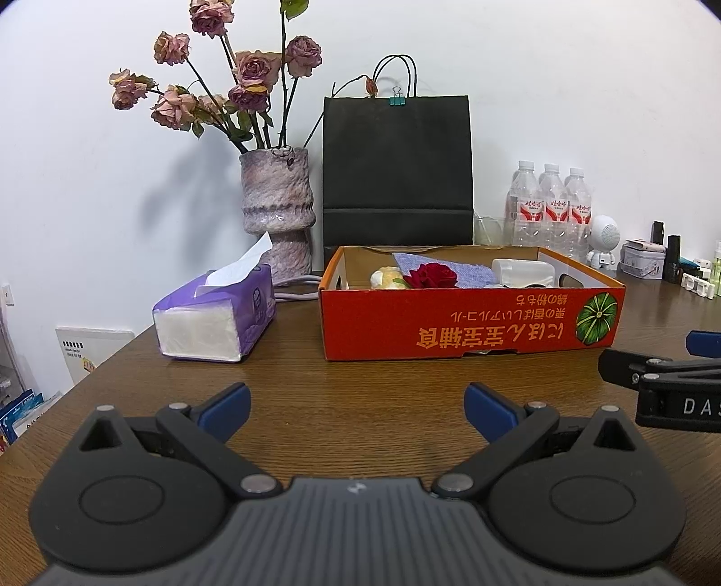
**Roughly how much farther back than point (x=151, y=482) is the red box located at (x=451, y=325) (inches)?**
9.6

**camera to point (x=340, y=259) distance pls
In inches, please.**
18.3

**Can you tell how far the tabletop located at (x=406, y=397) is from the camera (inches)?**
10.2

**How far is the tabletop located at (x=406, y=397) away from point (x=340, y=259) (inches)?**
10.0

**How far from the camera would you say point (x=293, y=264) is (inches)?**
23.0

